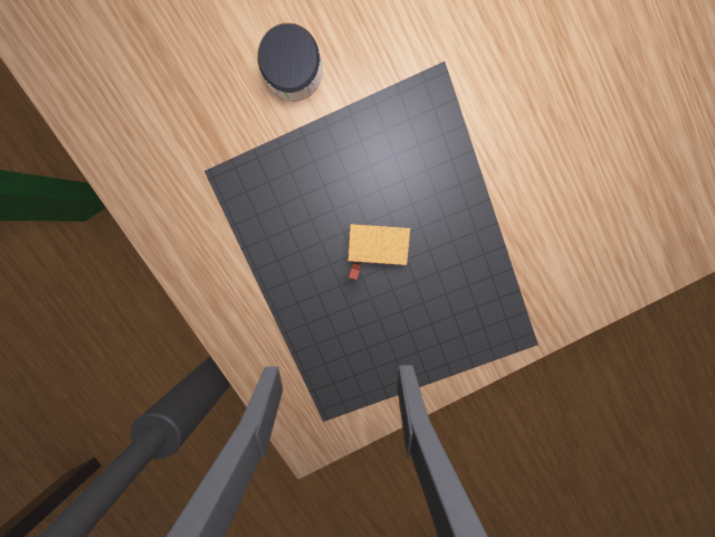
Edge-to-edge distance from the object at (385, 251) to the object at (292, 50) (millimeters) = 194
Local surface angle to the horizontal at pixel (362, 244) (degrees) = 0
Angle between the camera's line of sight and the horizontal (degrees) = 81
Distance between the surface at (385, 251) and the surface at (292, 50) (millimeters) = 298
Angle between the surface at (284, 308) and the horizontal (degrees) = 0
